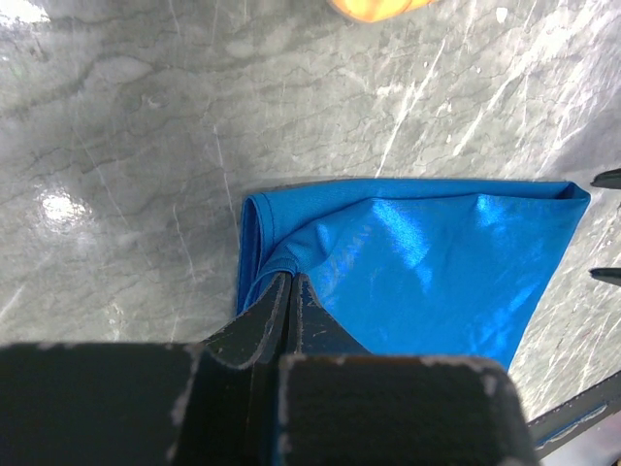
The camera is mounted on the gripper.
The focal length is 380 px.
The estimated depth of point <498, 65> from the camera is 7.4 inches.
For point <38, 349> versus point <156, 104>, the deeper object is point <156, 104>.
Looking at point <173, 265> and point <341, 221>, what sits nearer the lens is point <173, 265>.
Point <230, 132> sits 5.8 inches from the camera.
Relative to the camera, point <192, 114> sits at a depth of 5.4 inches.
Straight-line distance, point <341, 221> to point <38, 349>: 6.3 inches.
